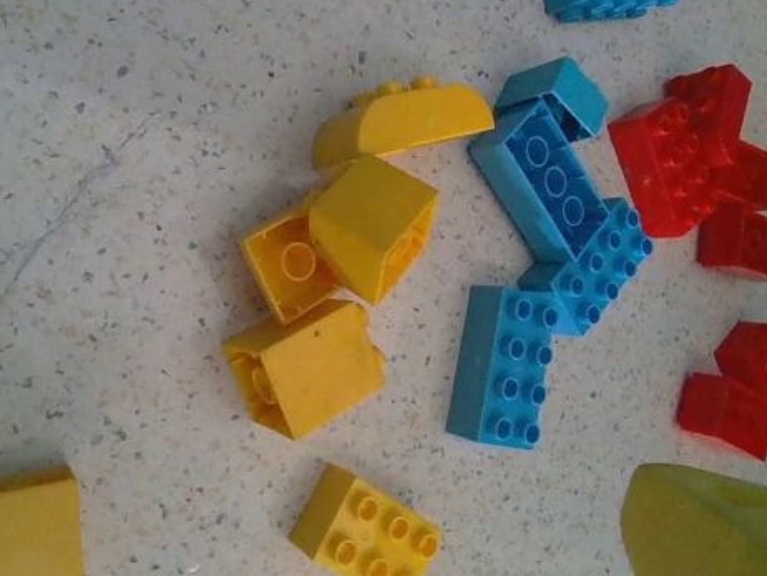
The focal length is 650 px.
Determine whether a 20 cm forward translation of the gripper leaves the fingertips short of the point level with the yellow lego located at x=352, y=530. (Y/N) N.
For the gripper to reach the yellow lego located at x=352, y=530, is the correct image-space direction down or up? Down.
Which side should the gripper move toward to increase its distance from the yellow lego located at x=352, y=530? Left.
